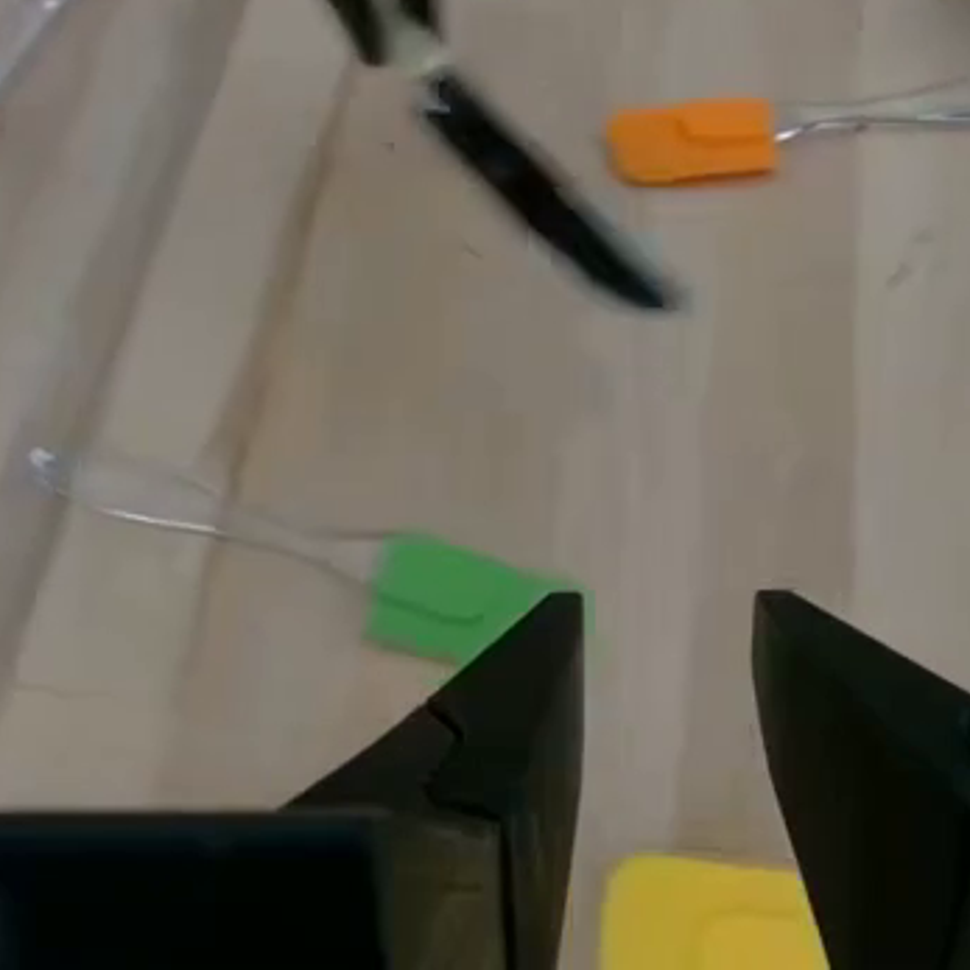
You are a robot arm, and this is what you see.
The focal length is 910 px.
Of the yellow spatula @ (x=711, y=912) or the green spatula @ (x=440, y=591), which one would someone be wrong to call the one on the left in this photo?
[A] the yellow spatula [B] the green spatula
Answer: [A]
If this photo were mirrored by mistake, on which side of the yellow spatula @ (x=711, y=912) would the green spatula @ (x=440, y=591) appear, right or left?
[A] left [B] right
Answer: [B]
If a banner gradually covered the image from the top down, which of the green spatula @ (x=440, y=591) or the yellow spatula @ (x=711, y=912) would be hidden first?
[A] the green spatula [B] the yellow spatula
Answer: [A]
